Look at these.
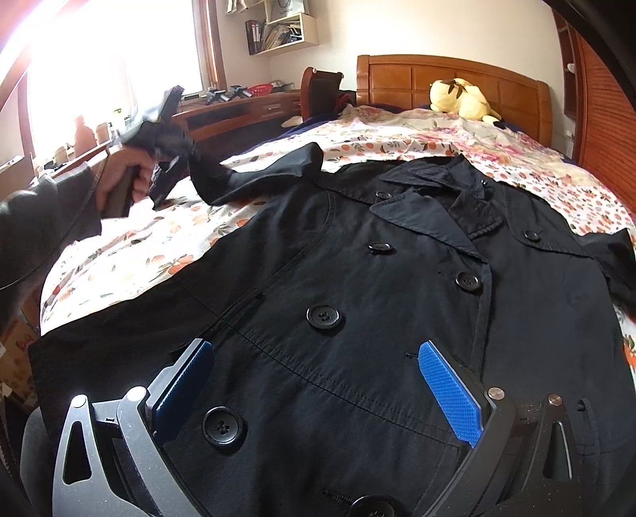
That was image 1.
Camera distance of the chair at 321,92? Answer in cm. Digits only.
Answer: 123.0
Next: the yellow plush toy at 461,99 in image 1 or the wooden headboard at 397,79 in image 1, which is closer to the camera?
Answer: yellow plush toy
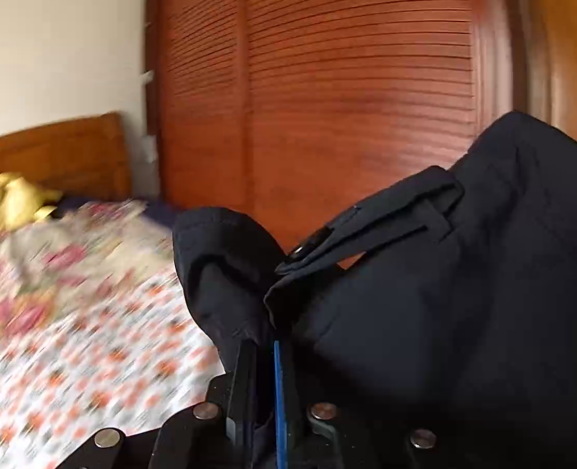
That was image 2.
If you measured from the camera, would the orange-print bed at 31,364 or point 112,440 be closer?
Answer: point 112,440
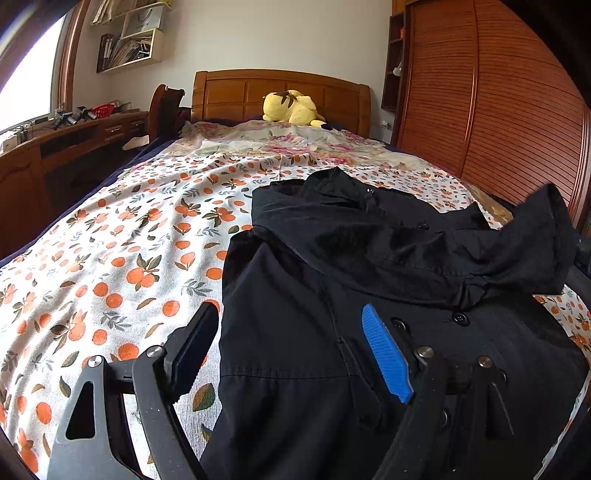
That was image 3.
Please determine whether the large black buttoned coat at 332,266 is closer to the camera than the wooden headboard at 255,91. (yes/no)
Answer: Yes.
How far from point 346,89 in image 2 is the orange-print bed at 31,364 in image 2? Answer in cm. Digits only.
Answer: 83.9
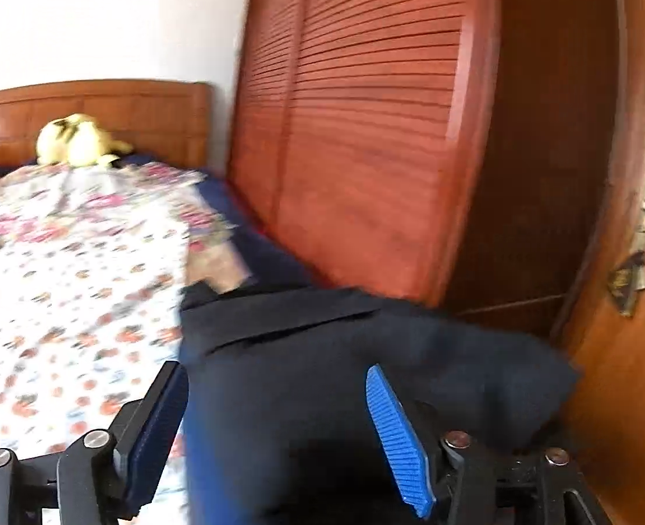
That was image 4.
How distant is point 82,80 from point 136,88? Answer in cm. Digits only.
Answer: 32.6
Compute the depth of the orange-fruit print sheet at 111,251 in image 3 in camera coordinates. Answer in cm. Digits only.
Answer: 24.4
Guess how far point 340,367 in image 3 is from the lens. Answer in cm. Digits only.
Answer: 14.6
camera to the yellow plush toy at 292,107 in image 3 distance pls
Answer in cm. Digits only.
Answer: 132.6
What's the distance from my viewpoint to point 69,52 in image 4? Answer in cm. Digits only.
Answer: 144.6
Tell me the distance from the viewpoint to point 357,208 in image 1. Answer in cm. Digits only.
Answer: 30.8
